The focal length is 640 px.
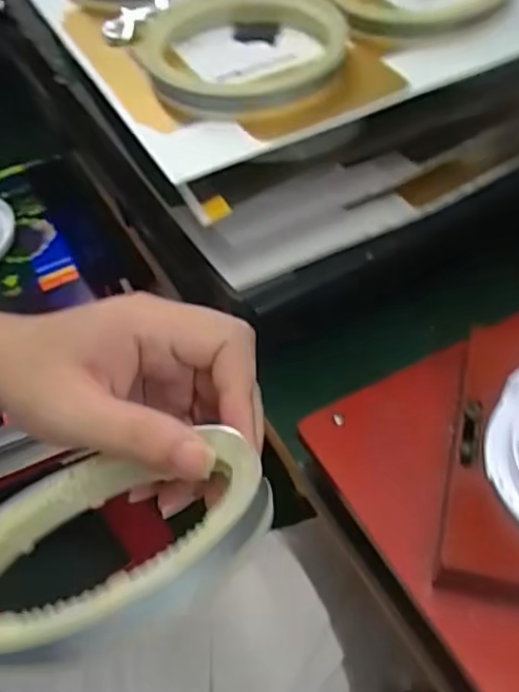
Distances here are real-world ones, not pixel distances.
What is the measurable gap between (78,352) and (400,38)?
0.994 ft

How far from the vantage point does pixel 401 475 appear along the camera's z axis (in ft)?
1.178

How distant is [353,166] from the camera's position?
0.478 metres

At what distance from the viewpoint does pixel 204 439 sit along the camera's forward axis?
0.847ft

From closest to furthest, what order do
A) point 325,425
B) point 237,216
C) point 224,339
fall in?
point 224,339 < point 325,425 < point 237,216

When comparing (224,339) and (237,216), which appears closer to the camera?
(224,339)

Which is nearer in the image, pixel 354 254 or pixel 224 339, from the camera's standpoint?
pixel 224 339

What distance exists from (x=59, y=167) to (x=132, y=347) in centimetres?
65.2

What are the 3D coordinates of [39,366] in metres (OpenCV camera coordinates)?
(-0.094, 0.012, 0.284)

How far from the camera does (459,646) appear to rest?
0.292 meters

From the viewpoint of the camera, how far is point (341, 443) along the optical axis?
14.89 inches

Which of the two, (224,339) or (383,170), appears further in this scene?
(383,170)

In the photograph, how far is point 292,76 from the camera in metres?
0.420

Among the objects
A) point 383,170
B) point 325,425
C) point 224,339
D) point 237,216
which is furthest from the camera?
point 383,170

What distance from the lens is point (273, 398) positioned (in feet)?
1.455

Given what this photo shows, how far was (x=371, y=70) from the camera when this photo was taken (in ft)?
1.391

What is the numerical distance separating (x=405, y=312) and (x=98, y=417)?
10.10 inches

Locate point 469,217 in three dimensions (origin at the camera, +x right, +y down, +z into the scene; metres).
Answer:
(0.148, -0.084, 0.469)

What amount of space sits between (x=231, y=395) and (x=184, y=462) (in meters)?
0.035

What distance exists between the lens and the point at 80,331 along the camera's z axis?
0.931 ft

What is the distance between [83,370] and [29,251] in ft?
1.700

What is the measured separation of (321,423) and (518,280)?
20.2 cm

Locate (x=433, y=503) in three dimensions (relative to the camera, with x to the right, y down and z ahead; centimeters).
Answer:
(9.6, 8.8, 34.0)
